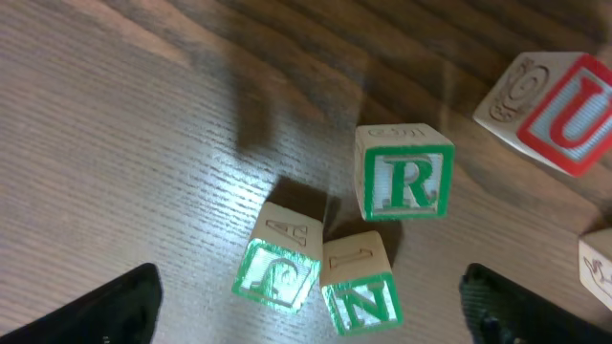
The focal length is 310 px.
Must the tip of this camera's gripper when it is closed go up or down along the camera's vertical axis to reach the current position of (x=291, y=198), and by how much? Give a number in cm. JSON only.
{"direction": "up", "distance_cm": 2.2}

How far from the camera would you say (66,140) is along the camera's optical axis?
13.9cm

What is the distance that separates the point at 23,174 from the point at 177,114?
84mm

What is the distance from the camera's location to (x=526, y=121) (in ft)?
0.33

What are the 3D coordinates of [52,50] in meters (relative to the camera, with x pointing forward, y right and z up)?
(0.125, -0.104, 0.050)

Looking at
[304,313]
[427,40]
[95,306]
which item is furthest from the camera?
[304,313]

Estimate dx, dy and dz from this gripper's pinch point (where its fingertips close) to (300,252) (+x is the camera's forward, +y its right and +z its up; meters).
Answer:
(0.026, -0.002, 0.002)

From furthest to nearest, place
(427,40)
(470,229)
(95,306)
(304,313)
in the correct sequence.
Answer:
(304,313), (470,229), (427,40), (95,306)

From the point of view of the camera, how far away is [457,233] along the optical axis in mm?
148

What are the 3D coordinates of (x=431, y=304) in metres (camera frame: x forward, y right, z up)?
(0.164, 0.066, -0.070)

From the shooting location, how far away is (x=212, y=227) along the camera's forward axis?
0.15m

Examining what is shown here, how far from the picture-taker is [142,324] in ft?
0.29

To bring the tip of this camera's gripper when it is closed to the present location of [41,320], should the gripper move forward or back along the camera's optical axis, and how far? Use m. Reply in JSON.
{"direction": "back", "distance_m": 0.033}

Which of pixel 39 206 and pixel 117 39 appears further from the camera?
pixel 39 206

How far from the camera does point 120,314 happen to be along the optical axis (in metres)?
0.08

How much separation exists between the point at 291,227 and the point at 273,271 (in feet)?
0.06

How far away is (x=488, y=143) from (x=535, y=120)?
34 millimetres

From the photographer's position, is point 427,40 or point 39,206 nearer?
point 427,40

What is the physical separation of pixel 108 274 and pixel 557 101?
0.698 ft

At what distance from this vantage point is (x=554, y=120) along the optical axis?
9.8cm

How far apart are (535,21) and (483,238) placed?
0.10m

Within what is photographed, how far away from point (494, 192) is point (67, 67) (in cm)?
19.2

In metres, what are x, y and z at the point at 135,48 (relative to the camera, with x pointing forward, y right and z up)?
(0.124, -0.070, 0.050)

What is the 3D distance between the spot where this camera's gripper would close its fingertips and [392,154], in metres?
0.05

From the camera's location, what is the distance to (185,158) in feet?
0.46

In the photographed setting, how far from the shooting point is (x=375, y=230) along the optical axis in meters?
0.15
